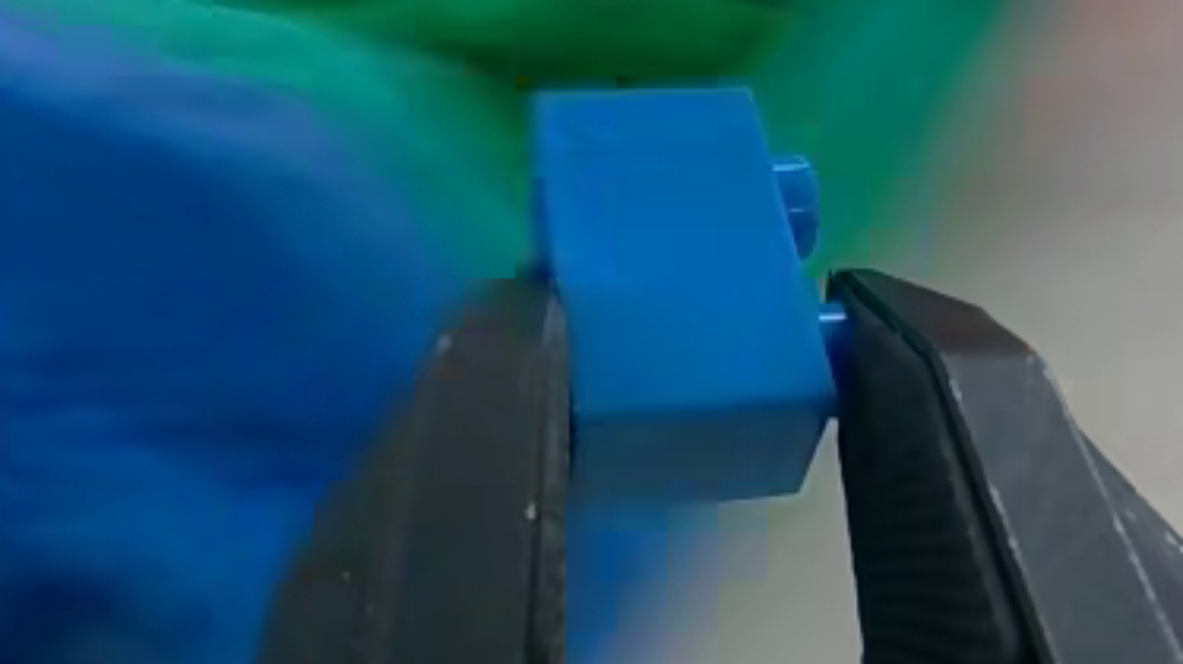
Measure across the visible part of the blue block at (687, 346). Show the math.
True size ≈ 3.4 cm
Endpoints: (667, 89), (700, 499)
Size in pixels = √((700 - 667)² + (499 - 89)²) = 411 px
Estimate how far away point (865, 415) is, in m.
0.086
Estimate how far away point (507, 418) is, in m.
0.072
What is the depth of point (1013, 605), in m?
0.061
